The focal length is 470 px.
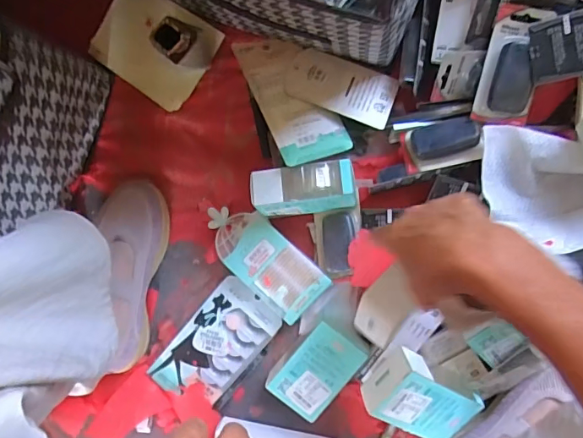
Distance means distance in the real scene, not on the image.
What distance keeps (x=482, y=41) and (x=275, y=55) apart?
220mm

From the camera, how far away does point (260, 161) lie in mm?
572

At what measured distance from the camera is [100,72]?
0.576 meters

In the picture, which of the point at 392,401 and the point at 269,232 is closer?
the point at 392,401

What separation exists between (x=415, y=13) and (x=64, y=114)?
39.3cm

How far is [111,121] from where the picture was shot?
0.603 meters

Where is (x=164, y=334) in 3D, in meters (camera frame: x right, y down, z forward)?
(-0.163, 0.148, 0.607)

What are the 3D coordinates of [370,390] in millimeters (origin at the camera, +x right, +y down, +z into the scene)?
(84, 182, 503)

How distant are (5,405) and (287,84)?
1.287ft

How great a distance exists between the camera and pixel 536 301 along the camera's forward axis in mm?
267

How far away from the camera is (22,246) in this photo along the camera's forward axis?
372 mm

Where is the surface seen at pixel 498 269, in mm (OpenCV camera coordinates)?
(122, 30, 279)

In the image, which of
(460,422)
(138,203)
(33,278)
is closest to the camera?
(33,278)

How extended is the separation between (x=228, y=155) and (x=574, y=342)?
41.8 centimetres

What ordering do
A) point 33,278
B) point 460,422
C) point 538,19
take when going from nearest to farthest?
point 33,278 < point 538,19 < point 460,422

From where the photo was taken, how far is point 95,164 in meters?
0.606

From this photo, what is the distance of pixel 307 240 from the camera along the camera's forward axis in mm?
568

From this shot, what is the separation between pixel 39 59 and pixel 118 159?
0.166 metres

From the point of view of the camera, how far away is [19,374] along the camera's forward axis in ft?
1.027

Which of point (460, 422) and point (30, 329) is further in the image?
point (460, 422)

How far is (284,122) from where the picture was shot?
50.7 centimetres

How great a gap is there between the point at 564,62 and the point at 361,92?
198 mm

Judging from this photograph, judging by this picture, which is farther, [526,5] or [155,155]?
[155,155]
